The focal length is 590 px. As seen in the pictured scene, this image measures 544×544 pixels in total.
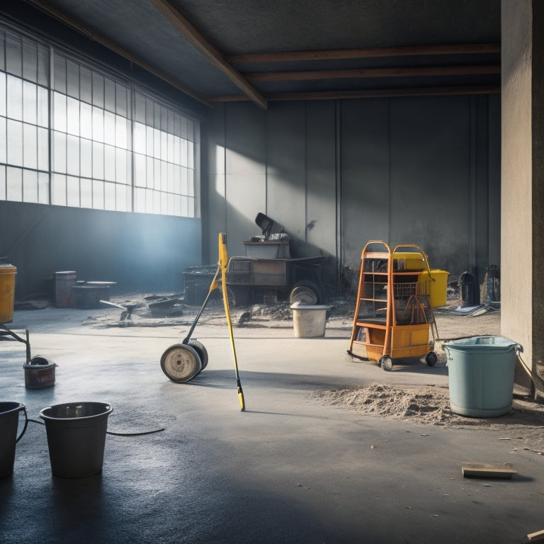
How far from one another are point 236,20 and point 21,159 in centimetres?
541

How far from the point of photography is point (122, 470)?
144 inches

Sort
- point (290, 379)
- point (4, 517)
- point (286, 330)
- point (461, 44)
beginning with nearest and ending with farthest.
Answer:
point (4, 517), point (290, 379), point (286, 330), point (461, 44)

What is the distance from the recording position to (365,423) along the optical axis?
462cm

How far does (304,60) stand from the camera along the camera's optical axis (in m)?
13.0

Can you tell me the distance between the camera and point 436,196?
15352 millimetres

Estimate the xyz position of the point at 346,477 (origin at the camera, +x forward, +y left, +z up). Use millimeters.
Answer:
(3506, -447, -1225)

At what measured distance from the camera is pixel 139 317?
11562 millimetres

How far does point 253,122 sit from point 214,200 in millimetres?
2451

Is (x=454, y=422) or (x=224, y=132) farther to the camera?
(x=224, y=132)

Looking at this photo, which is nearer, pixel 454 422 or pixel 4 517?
pixel 4 517

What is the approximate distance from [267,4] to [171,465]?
346 inches

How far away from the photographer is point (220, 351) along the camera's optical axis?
26.0 ft

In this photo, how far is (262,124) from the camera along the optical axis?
16.4m

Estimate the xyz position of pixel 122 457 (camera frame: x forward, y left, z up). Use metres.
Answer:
(3.90, 0.99, -1.23)

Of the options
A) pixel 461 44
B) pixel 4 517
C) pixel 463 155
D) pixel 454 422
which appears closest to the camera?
pixel 4 517

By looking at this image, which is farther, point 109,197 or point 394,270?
point 109,197

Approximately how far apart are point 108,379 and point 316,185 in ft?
35.6

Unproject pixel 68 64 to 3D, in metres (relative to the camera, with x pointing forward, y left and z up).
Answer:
(13.45, 4.67, 4.77)

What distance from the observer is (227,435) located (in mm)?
4309

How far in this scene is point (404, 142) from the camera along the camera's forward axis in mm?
15508

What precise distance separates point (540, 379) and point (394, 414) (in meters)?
1.35

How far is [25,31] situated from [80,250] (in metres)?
5.24
